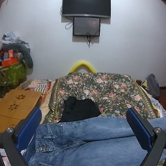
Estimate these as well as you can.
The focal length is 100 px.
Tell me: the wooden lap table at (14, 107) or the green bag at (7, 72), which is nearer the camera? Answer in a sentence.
It looks like the wooden lap table is nearer.
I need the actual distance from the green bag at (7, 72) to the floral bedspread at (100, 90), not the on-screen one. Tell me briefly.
Close to 1.28 metres.
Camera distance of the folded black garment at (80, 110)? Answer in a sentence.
The depth is 0.62 metres.
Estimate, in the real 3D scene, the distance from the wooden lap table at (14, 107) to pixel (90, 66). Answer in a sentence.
The distance is about 1.28 metres.
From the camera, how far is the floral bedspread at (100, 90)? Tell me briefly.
0.81 metres, roughly.
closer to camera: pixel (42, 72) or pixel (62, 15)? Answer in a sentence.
Pixel (62, 15) is nearer the lens.
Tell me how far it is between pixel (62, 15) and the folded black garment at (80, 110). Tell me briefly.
1.37 metres or so.
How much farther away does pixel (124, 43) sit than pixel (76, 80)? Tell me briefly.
About 0.63 metres further away.
